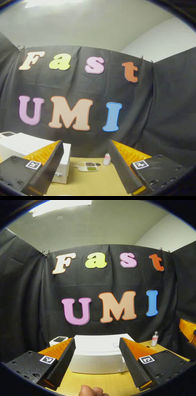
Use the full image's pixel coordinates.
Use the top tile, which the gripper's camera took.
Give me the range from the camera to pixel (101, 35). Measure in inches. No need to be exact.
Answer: 64 in
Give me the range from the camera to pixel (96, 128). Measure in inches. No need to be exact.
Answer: 32 in
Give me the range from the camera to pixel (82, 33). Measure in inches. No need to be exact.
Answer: 62 in
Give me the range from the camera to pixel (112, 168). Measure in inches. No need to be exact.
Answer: 23 in
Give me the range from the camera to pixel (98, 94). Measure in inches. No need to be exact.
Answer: 34 in
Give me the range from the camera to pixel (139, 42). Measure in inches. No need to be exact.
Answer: 59 in
